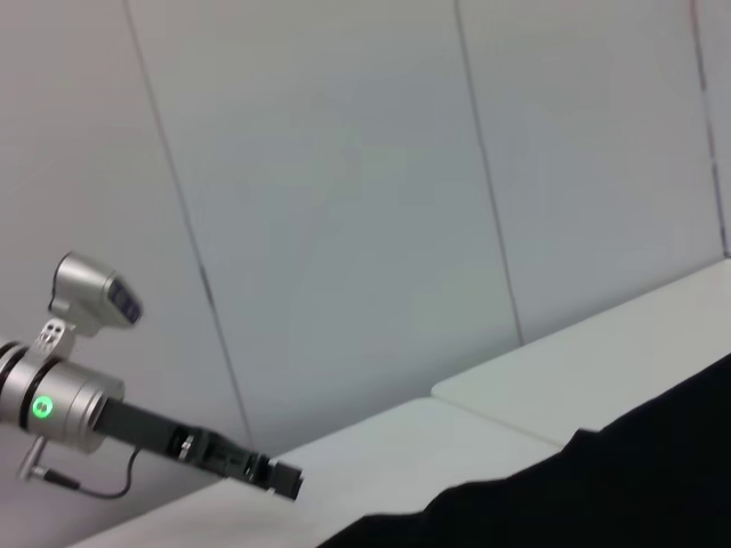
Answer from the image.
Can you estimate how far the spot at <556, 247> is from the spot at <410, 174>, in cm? Around 25.2 cm
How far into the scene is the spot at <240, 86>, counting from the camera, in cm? Around 80.1 cm
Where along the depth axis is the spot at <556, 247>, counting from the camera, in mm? Around 991 mm
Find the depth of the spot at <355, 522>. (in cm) Around 59.6 cm
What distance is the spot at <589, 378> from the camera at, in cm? Around 78.6 cm
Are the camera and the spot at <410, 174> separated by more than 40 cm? Yes
